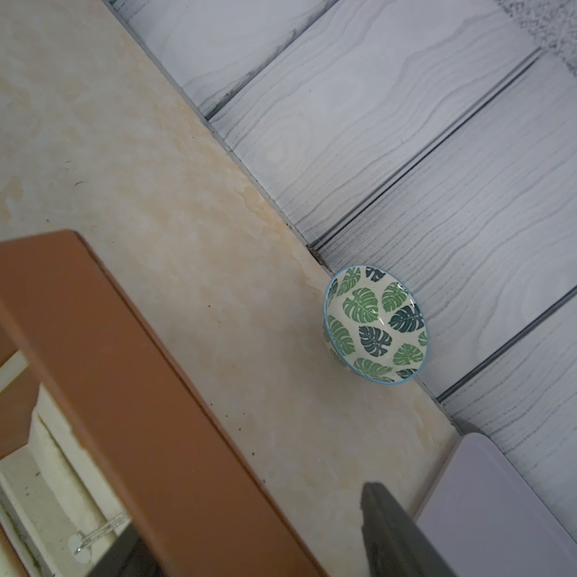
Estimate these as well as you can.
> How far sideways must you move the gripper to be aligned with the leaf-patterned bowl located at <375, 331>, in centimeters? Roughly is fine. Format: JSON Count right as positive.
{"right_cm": 12}
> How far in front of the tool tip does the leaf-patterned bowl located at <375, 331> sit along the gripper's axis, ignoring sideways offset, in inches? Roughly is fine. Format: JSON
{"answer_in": 10}
